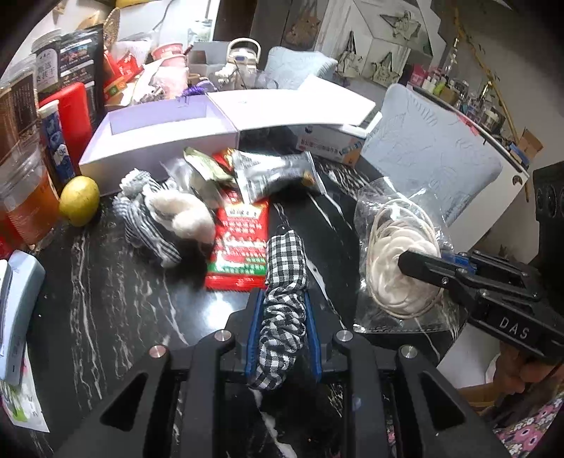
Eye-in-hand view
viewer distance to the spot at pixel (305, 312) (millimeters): 102
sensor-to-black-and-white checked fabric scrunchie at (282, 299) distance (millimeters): 104
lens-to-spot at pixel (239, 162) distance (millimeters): 248
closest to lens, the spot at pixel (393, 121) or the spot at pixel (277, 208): spot at pixel (277, 208)
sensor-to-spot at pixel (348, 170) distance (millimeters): 369
